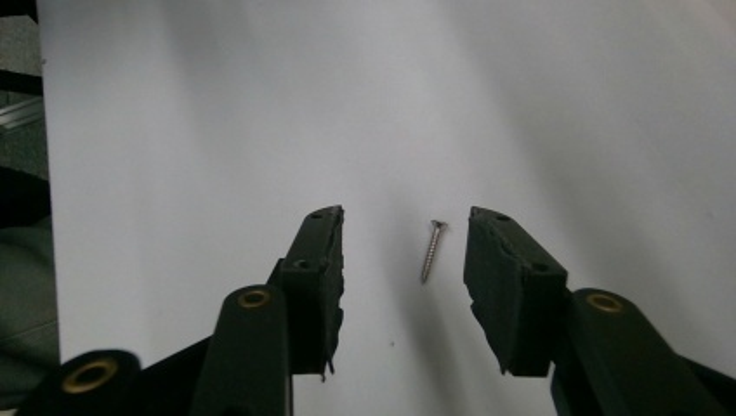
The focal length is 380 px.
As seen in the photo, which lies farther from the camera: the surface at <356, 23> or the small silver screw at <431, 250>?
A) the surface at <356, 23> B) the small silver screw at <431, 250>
A) the surface at <356, 23>
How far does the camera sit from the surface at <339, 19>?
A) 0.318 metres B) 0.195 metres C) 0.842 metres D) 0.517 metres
B) 0.195 metres
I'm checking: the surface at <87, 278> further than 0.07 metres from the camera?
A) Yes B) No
A) Yes
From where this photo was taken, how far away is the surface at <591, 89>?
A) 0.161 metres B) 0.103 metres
A) 0.161 metres
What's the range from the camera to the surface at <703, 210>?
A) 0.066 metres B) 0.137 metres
B) 0.137 metres
